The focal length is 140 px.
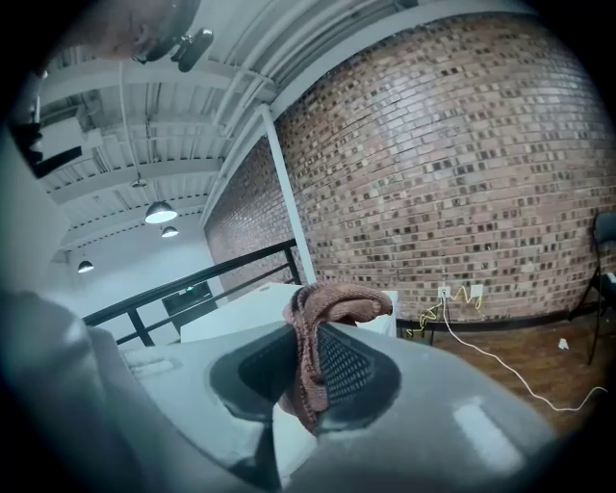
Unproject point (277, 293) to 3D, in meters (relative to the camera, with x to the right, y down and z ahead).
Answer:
(-0.174, 0.242, 0.739)

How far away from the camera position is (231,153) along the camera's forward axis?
1804 millimetres

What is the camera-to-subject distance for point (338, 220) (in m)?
1.220

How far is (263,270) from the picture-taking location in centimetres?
239.6

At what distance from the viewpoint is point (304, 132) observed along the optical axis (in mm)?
1153

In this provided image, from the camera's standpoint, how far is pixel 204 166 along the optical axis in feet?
7.089

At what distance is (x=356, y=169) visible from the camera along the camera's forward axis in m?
0.987

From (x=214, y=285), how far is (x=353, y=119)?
637.0 cm

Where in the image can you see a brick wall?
(462, 174)

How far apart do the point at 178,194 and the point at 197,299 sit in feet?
12.214

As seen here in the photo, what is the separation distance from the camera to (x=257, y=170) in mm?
1760

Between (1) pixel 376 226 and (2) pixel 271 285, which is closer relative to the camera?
(2) pixel 271 285

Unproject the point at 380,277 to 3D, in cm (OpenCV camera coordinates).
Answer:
(56.7, 24.6, 110.0)

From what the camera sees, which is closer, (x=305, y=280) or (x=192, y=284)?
(x=192, y=284)

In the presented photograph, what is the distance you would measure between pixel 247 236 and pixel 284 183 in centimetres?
148.5

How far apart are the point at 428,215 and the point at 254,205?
2.062 metres

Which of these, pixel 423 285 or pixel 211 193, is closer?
pixel 423 285

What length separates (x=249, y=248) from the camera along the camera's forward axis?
98.89 inches
